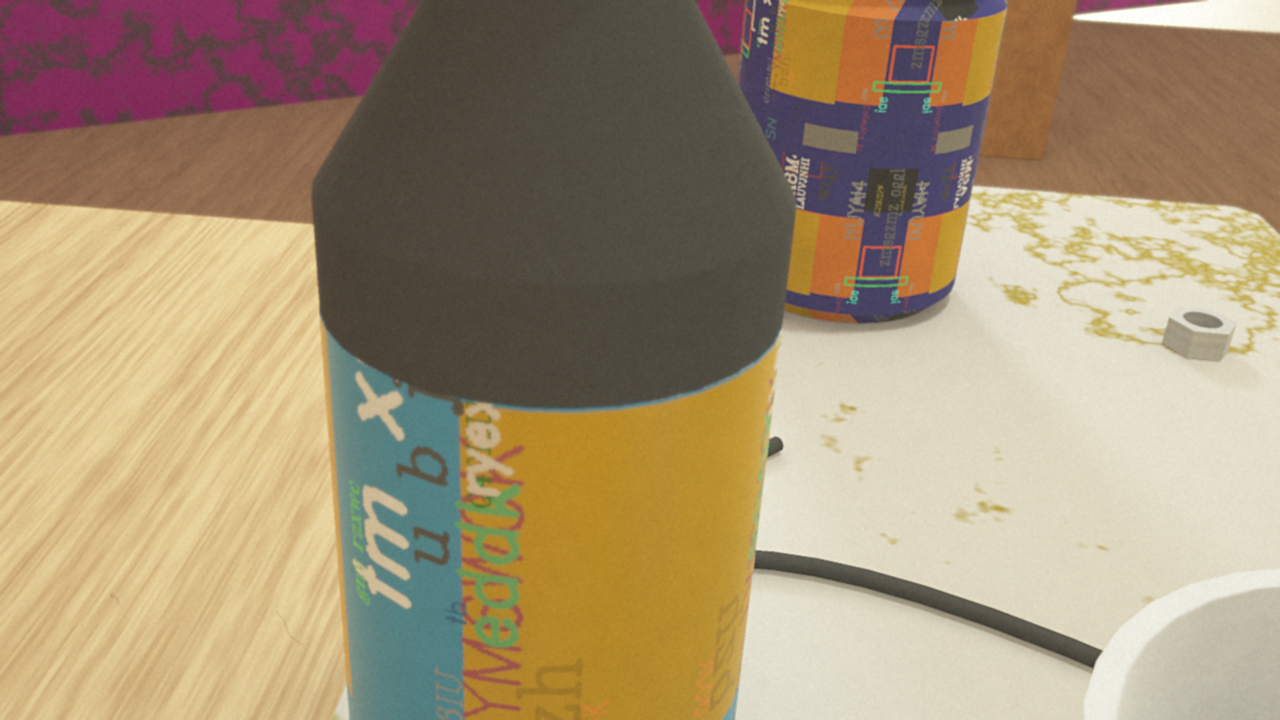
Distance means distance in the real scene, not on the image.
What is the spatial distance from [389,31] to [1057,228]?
2938mm

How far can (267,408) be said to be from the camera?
1.163 feet

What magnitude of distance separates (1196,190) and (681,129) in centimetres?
311.2

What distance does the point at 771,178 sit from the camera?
169 millimetres

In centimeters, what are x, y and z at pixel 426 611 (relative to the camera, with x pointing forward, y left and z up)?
(17.6, 3.0, -3.6)

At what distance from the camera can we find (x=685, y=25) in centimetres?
16.0

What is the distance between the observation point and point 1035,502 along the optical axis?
0.331 m

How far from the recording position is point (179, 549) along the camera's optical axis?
0.969 ft

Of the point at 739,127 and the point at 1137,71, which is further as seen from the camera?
the point at 1137,71

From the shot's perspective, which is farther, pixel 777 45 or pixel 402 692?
pixel 777 45

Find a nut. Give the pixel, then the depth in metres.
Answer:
(1199, 333), 0.407 metres

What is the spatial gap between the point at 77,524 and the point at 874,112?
25.1 cm

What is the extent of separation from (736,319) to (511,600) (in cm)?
5.0

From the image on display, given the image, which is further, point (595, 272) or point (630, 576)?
point (630, 576)

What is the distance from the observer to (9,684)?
25.4 centimetres

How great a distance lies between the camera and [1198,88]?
149.41 inches

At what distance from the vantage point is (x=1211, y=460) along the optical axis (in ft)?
1.164

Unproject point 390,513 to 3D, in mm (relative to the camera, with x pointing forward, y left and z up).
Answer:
(172, 35, -21)
